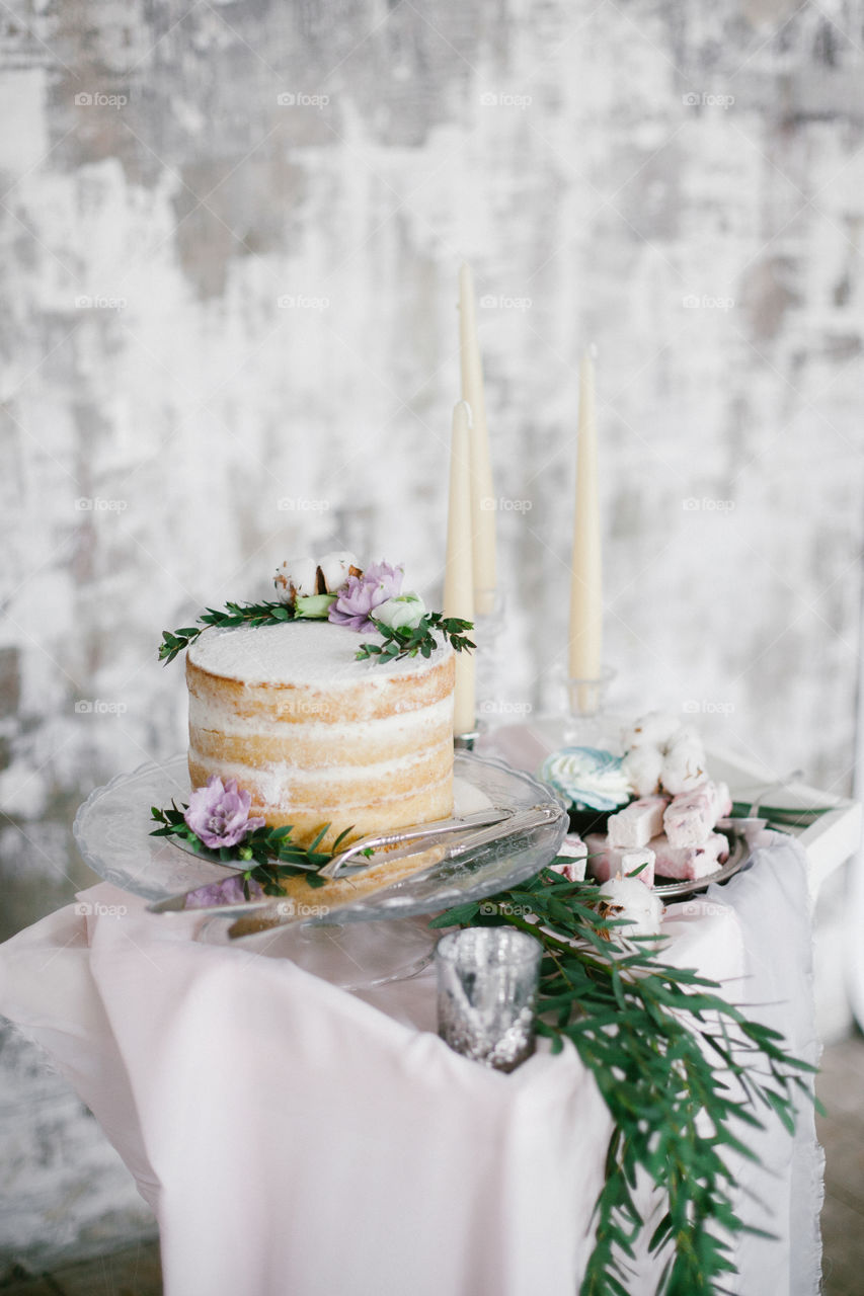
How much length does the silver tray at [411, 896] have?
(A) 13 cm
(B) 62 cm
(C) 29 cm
C
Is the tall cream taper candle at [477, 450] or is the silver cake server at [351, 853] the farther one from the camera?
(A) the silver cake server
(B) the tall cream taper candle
B
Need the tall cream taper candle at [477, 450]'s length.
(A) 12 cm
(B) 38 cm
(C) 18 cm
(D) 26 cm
D
